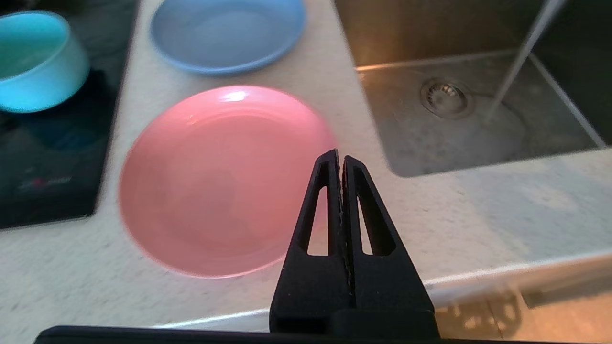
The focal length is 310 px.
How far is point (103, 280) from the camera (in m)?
0.27
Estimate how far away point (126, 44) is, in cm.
42.0
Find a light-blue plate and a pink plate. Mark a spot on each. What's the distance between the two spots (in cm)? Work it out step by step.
Light-blue plate: pixel (220, 37), depth ≈ 42.5 cm
Pink plate: pixel (220, 160), depth ≈ 31.9 cm
Gap in the image plane ≈ 17.7 cm
Depth gap = 42.5 − 31.9 = 10.6 cm
Straight-line distance = √(gap in the image plane² + depth gap²) = √(17.7² + 10.6²) = 20.6 cm
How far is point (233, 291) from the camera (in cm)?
25.9
